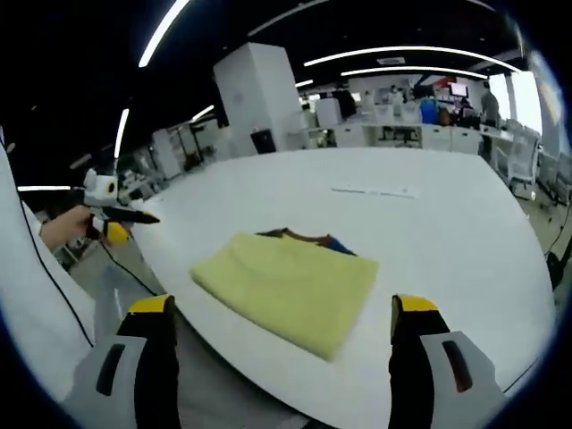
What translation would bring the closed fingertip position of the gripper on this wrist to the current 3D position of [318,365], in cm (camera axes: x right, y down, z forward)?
(3.6, 14.3, 6.2)

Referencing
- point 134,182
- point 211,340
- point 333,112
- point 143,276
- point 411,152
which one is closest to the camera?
point 211,340

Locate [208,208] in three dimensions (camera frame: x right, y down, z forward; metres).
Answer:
(-0.326, -0.028, 0.792)

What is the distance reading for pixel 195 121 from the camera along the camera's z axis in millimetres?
4933

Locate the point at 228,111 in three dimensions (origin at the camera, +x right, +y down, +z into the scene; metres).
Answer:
(-1.033, -1.973, 3.120)

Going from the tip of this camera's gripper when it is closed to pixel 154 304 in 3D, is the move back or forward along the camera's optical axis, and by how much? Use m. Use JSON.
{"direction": "back", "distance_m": 0.052}

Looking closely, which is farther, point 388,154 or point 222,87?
point 222,87

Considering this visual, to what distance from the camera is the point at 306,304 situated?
0.286 m

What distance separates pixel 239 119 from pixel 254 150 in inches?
26.02

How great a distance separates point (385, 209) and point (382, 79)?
719.2 centimetres

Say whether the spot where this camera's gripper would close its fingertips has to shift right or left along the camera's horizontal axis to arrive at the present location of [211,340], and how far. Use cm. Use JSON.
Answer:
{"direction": "left", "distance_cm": 13.2}

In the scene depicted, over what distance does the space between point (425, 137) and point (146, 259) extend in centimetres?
262.9

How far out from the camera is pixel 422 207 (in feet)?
1.339

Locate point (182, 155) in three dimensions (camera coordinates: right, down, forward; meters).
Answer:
(-3.229, -1.911, 5.324)

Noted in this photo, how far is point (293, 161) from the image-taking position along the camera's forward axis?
110.7 centimetres

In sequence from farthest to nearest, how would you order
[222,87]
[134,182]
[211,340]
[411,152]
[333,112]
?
[134,182] > [222,87] > [333,112] > [411,152] > [211,340]

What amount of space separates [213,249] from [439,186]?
739mm

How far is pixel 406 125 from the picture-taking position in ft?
5.696

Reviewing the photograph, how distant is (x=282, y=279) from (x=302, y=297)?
5.9 centimetres

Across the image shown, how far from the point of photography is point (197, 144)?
537.7 centimetres

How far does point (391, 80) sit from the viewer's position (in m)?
4.575

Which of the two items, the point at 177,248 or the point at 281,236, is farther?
the point at 177,248

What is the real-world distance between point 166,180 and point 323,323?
622.7cm

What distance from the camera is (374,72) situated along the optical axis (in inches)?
186.73

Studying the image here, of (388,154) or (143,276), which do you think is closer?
(143,276)

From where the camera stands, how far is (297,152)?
1.301 m

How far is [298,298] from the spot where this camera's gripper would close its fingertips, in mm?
193
